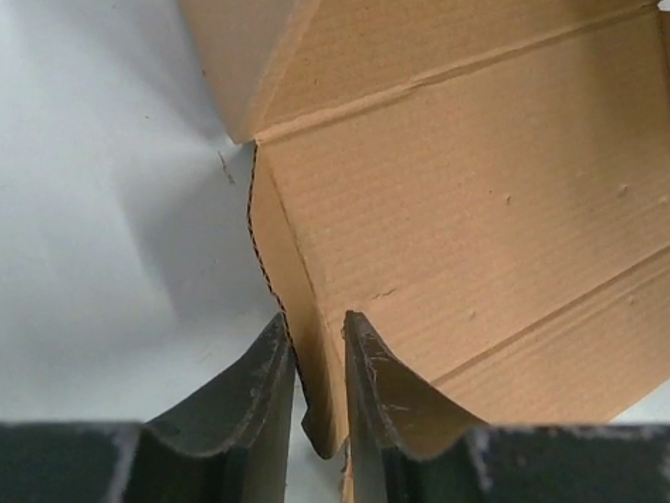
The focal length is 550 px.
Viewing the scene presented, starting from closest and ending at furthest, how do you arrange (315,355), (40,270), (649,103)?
(40,270) → (315,355) → (649,103)

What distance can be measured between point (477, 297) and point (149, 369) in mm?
98

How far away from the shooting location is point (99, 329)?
132 mm

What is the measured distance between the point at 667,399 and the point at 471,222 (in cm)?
12.3

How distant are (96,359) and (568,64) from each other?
17.2 cm

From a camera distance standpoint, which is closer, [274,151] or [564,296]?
[274,151]

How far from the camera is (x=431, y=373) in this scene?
0.537ft

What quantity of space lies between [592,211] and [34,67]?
17.5cm

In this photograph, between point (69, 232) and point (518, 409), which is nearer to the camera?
point (69, 232)

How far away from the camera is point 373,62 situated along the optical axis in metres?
0.156

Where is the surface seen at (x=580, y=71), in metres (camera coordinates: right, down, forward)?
(0.084, -0.062, 0.187)

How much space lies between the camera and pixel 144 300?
0.136 meters

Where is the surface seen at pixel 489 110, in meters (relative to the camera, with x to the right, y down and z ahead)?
(0.048, -0.044, 0.172)

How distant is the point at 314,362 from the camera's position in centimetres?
14.7

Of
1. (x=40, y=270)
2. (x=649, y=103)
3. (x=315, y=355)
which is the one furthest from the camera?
(x=649, y=103)

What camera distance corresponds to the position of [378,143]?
6.15 inches

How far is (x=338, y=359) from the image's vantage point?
0.498 ft

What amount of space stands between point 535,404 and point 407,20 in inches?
5.00

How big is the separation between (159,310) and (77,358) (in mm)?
22

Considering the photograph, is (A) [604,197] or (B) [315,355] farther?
(A) [604,197]

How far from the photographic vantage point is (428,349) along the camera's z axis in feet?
0.536

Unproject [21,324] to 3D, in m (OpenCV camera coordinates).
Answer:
(-0.073, 0.017, 0.125)

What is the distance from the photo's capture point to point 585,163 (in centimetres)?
18.9
